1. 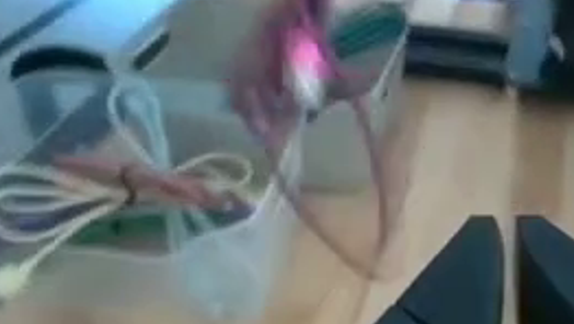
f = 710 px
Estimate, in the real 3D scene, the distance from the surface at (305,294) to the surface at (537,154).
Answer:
8.7 in
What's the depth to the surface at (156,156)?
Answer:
18.7 in
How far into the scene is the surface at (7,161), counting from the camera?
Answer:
20.3 in
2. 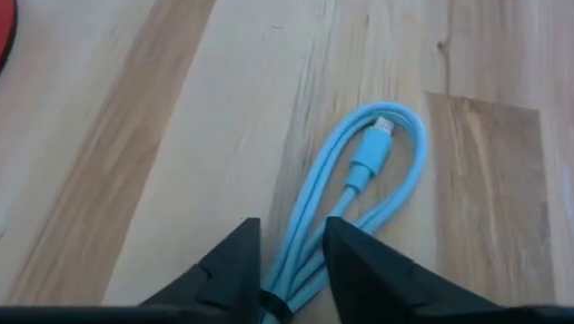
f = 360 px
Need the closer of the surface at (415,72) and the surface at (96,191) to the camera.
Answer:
the surface at (96,191)
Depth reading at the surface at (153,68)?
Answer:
4.8 in
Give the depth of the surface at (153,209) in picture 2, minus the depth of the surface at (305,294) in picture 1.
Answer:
-13.4 in
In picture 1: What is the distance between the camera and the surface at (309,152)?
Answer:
19.2 in
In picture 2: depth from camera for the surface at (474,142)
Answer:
4.7 in
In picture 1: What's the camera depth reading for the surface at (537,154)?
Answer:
20.9 in
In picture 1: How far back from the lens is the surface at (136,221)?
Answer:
18.2 in
